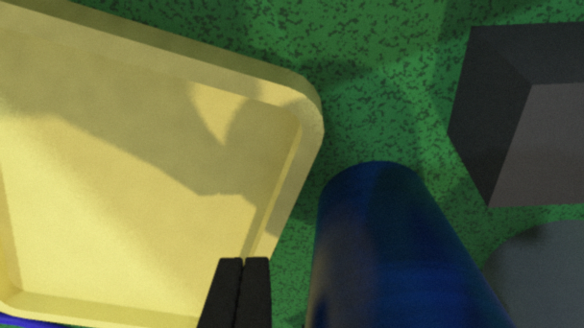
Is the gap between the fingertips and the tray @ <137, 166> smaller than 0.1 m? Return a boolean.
True
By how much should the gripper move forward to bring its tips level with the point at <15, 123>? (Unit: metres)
0.030
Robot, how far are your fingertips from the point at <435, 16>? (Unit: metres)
0.104
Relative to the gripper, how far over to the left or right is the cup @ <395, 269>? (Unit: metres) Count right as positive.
+0.045
